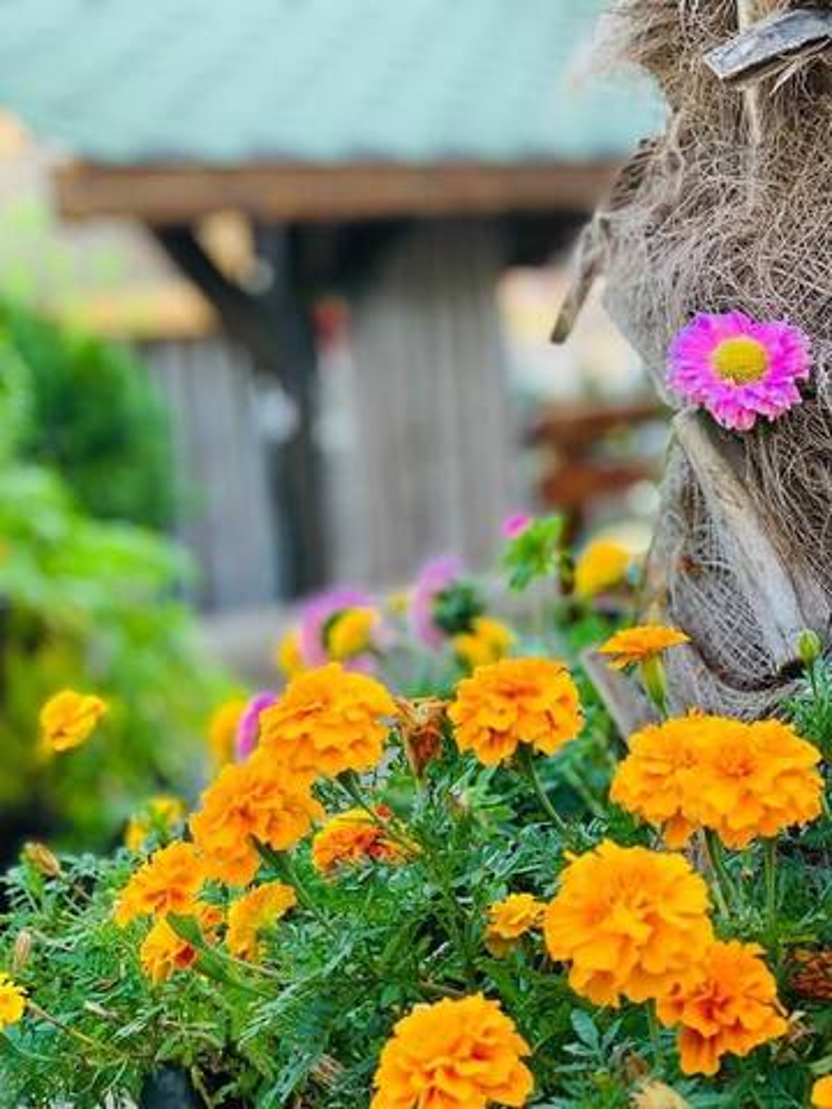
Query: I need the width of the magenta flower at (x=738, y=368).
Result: 2.2 inches
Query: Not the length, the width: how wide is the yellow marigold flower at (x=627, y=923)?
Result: 2.1 inches
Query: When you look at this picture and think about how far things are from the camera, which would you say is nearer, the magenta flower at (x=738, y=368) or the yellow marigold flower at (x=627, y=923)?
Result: the yellow marigold flower
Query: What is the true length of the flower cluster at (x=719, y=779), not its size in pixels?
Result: 2.7 inches
